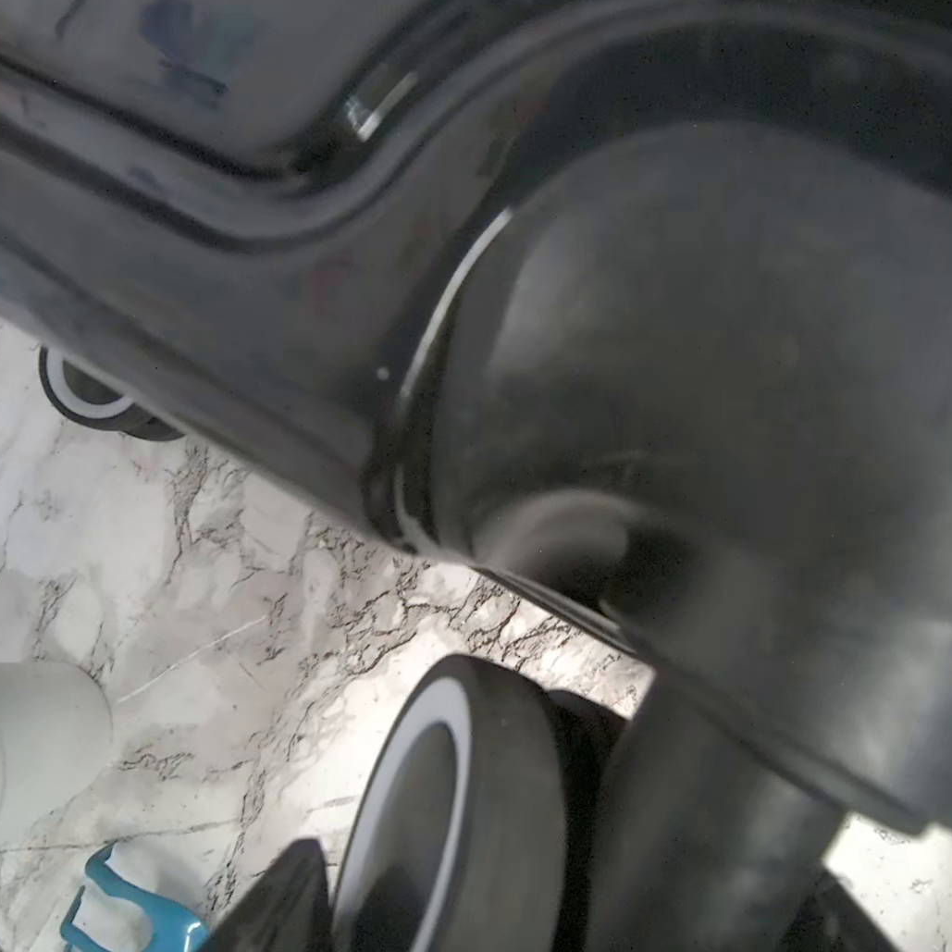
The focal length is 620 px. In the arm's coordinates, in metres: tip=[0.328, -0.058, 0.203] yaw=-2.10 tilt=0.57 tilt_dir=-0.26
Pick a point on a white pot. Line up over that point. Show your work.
White pot: at (17, 718)
Where the gripper would land: (596, 660)
Error right in the picture ≈ -0.242 m
Error up in the picture ≈ -0.020 m
Picture right, in the arm's axes = (cos(yaw), sin(yaw)) = (cos(-2.10), sin(-2.10)) = (-0.505, -0.863)
Picture up, in the arm's axes = (-sin(yaw), cos(yaw)) = (0.863, -0.505)
Move = error right × picture right + error up × picture up = -0.242 × (-0.505, -0.863) + (-0.020) × (0.863, -0.505) = (0.105, 0.219) m
Target = tip + move = (0.328, -0.058) + (0.105, 0.219) = (0.433, 0.161) m
Distance to move = √(0.105² + 0.219²) = 0.243 m
Already lined up (within 0.02 m)? 0.243 ≥ 0.02, so no
